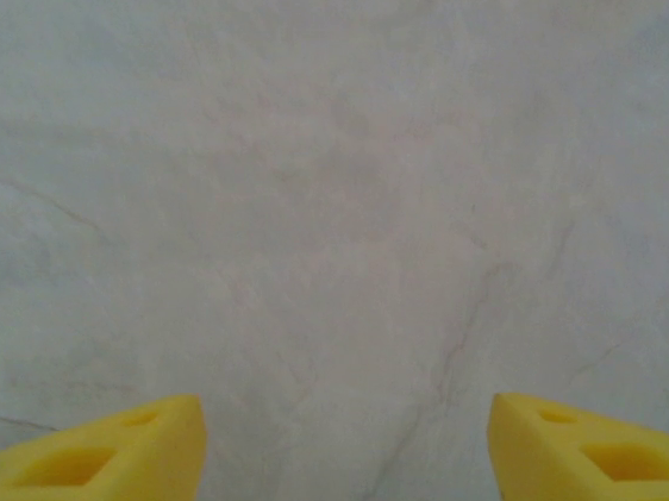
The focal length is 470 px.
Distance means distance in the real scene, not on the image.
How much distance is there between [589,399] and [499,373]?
2.19 inches

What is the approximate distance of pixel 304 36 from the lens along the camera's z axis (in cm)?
18.5

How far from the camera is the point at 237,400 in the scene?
0.138 meters

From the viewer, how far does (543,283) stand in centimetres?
21.3

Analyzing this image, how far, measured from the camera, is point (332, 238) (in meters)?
0.167

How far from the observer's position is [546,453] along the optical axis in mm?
69

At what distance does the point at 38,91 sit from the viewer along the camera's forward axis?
0.134m

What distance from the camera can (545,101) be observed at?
25.1 centimetres

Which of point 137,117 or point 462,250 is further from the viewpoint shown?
point 462,250

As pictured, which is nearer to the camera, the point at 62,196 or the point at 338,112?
the point at 62,196

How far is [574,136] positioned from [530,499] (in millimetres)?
233

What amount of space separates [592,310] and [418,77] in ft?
0.457

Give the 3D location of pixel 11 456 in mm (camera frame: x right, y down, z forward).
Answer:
(-47, 30, 68)

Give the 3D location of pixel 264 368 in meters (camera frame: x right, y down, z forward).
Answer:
(-0.021, 0.036, 0.144)

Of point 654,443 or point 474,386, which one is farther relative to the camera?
point 474,386

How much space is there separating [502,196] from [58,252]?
0.179 metres

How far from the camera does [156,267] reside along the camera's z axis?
137 mm

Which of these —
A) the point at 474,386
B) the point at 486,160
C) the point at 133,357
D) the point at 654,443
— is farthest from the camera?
the point at 486,160

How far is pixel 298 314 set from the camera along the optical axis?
0.154 m

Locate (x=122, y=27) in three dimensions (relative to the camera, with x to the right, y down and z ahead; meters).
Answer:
(-0.069, -0.072, 0.151)

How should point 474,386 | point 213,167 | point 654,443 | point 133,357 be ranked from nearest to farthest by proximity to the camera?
point 654,443
point 133,357
point 213,167
point 474,386

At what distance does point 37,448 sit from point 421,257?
5.54 inches

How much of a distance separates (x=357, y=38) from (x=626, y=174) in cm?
18.5
